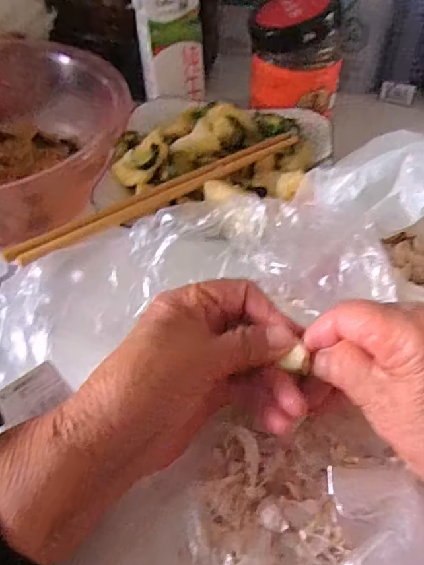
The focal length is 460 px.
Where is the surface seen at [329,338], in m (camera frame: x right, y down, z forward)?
(0.059, 0.029, 0.225)

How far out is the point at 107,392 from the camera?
202 mm

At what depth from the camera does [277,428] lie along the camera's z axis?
0.216 m

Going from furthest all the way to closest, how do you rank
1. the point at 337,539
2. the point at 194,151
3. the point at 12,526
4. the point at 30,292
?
the point at 194,151 → the point at 30,292 → the point at 337,539 → the point at 12,526

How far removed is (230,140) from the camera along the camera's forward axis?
39.9 cm

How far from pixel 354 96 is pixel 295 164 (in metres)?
0.183

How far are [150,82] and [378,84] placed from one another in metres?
0.243

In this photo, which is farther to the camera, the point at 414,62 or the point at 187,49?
the point at 414,62

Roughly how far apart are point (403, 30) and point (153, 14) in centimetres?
24.7

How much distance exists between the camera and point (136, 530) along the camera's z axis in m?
0.224

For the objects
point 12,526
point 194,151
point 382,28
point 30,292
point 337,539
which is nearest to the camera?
point 12,526

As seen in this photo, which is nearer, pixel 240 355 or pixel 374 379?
pixel 374 379

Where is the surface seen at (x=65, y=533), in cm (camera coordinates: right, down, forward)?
(-6.3, 11.0, 20.0)

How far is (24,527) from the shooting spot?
0.188m

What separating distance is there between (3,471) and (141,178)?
0.797 ft

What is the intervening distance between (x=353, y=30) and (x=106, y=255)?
0.368 metres

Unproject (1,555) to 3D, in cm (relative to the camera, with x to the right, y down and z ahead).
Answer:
(-8.4, 11.1, 18.7)

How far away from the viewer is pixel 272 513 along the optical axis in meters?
0.216

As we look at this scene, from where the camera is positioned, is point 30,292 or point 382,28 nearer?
point 30,292

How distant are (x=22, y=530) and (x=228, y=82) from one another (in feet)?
1.770

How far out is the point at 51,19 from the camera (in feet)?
1.533

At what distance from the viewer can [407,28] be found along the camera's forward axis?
1.509ft

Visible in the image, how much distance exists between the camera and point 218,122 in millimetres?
392
